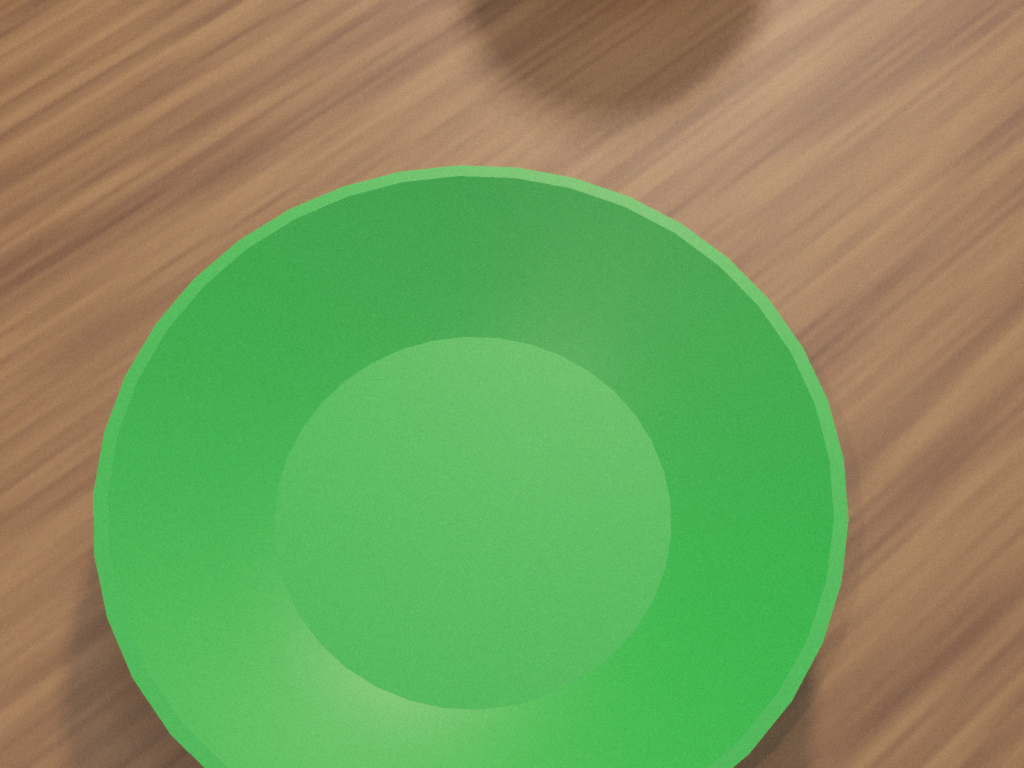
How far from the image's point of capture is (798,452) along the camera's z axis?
302mm

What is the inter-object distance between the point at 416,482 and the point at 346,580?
0.03 metres

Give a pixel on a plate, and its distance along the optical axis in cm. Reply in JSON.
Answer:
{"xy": [470, 489], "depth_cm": 31.5}

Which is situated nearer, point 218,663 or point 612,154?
point 218,663

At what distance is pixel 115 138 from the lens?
0.36m

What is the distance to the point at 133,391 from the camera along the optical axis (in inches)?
11.88

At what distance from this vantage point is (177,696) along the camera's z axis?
0.27 m

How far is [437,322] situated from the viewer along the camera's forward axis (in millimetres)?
332

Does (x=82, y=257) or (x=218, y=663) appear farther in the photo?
(x=82, y=257)

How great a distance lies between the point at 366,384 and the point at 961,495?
0.455 feet

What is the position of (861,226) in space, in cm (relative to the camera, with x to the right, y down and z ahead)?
(8.8, -3.9, 35.2)

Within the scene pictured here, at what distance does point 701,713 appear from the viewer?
0.28m

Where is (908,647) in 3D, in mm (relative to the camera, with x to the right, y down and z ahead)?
(86, 57, 305)

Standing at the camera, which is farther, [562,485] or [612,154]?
[612,154]

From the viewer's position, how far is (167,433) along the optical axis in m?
0.30

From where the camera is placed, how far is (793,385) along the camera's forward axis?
0.31m

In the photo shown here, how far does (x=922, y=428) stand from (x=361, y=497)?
5.15 inches

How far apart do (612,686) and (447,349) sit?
0.289ft
